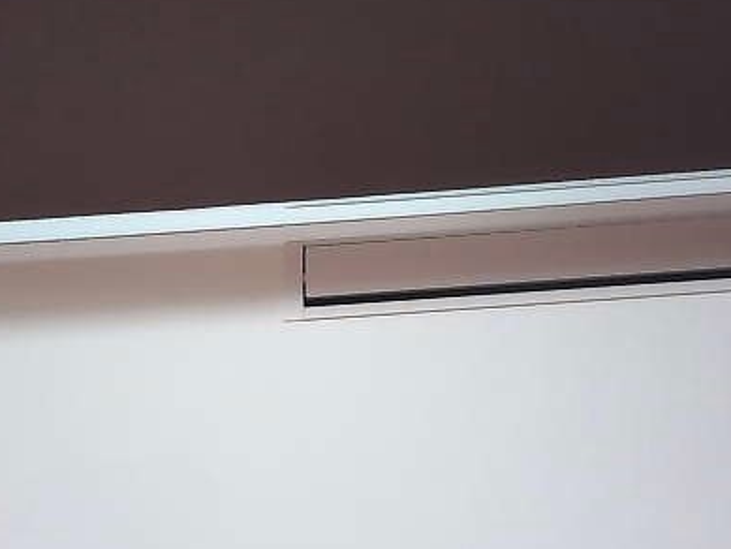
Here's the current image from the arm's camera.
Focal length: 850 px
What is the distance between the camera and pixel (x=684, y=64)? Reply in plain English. About 581 millimetres.
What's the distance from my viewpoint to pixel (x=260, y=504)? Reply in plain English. It's about 351 millimetres away.
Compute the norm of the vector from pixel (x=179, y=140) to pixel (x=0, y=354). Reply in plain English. ~189 millimetres
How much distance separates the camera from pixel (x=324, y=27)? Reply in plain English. The depth is 555 millimetres.
